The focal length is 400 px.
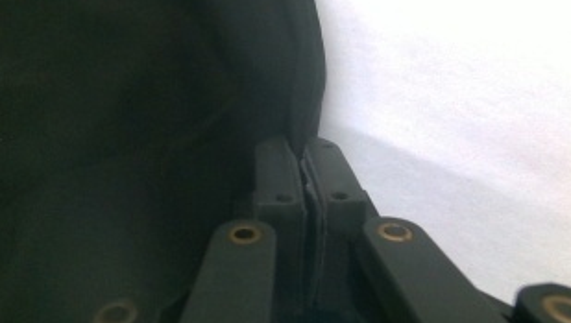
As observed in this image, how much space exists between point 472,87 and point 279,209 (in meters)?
0.084

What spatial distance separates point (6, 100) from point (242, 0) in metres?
0.105

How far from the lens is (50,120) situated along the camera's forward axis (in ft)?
0.493

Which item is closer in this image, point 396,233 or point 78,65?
point 396,233

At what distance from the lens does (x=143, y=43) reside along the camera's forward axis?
0.502 ft

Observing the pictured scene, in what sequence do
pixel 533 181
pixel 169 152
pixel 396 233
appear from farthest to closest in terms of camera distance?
pixel 169 152 > pixel 533 181 > pixel 396 233

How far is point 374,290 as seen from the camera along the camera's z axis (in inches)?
2.70

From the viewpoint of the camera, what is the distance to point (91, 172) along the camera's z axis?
140 millimetres

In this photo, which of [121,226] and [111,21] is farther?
[111,21]

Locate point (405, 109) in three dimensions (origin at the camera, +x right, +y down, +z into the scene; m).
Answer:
(0.038, -0.017, 0.129)

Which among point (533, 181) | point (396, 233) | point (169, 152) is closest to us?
point (396, 233)

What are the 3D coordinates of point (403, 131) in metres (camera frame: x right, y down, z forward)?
(0.037, -0.009, 0.128)

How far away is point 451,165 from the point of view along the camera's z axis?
123 mm

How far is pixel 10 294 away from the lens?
13.0 cm

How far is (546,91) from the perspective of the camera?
123 mm

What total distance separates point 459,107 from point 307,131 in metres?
0.048

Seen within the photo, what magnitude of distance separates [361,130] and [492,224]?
0.046 metres

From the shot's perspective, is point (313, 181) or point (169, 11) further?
point (169, 11)

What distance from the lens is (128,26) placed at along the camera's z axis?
0.510ft

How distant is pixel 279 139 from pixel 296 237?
4.2 cm

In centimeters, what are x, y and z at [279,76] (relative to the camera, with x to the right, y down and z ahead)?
(-0.2, -2.7, 12.7)

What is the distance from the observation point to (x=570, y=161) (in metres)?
0.118
